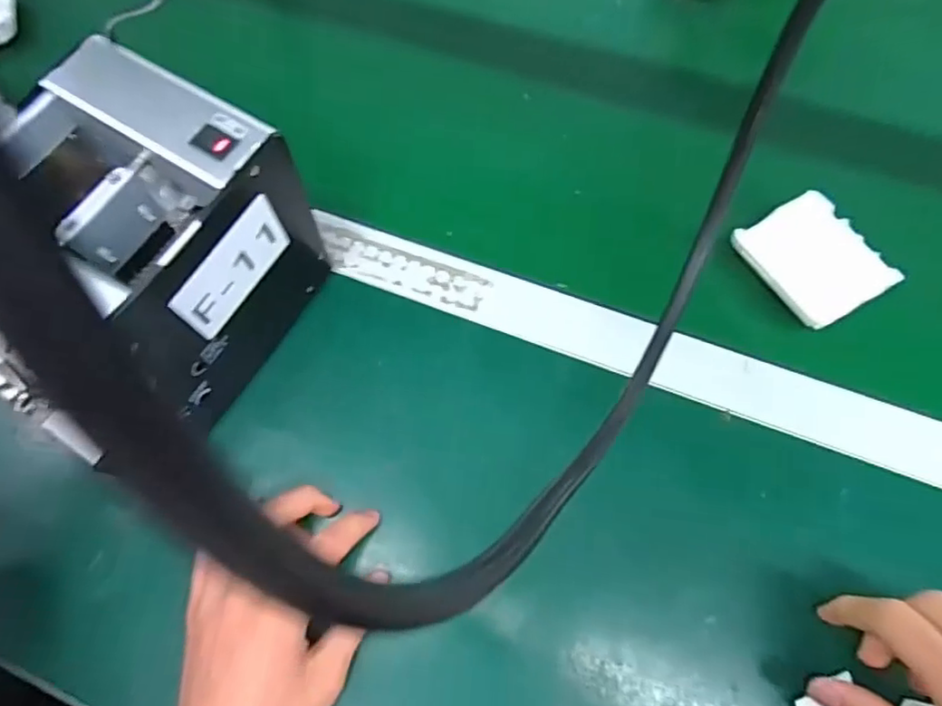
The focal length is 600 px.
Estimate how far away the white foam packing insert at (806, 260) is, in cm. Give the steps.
Edges: (772, 211), (862, 306)
Actual size ~ 8.6 cm
Size in pixels = sqrt((862 - 772)**2 + (306 - 211)**2) = 131 px
Depth = focal length * actual size / size in pixels = 600 * 8.6 / 131 = 39.4 cm
